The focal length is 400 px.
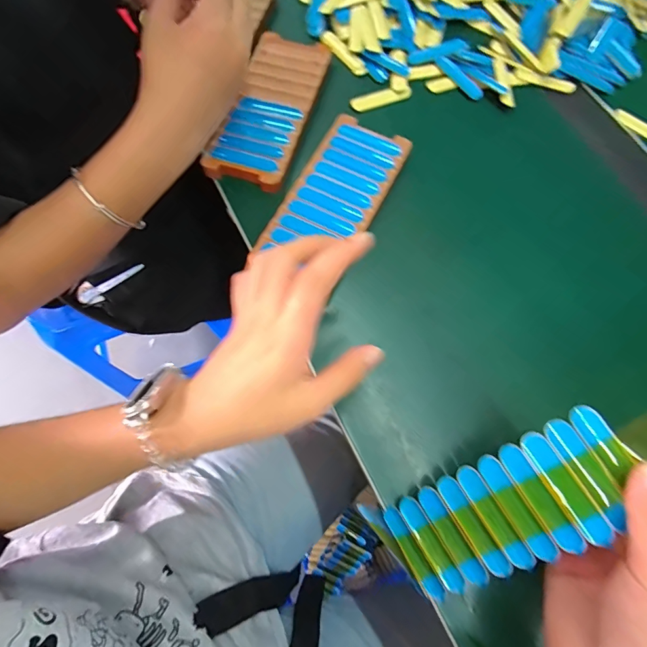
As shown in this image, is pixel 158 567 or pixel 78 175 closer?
pixel 78 175

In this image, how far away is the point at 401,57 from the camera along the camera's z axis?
428 millimetres

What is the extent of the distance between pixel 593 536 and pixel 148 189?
0.371m

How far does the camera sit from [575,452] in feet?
0.731

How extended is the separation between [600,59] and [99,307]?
2.123 feet

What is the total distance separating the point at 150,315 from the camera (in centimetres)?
52.5

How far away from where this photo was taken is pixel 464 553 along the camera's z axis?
0.836ft

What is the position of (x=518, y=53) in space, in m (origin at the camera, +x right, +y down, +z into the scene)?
(0.206, -0.284, 0.420)

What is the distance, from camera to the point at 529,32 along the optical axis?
1.441 ft

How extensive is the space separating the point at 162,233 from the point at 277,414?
1.094 ft

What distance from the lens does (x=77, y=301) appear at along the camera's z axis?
1.640ft

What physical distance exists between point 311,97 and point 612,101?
0.317 m

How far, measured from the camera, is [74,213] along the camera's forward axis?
0.965 ft

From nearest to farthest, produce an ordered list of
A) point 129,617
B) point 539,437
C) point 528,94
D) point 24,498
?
1. point 539,437
2. point 24,498
3. point 129,617
4. point 528,94

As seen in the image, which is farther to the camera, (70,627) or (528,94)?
(528,94)

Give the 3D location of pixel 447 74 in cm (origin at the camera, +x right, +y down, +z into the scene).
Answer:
(13.0, -26.1, 41.8)

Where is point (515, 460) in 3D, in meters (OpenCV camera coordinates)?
(0.115, 0.082, 0.238)

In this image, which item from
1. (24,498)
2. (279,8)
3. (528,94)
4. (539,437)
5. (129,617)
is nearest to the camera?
(539,437)

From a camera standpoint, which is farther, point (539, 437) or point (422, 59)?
point (422, 59)

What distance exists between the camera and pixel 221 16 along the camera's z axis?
0.279 meters

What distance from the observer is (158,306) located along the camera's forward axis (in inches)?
20.62

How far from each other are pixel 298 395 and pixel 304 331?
39 millimetres

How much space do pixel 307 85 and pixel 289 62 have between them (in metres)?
0.034
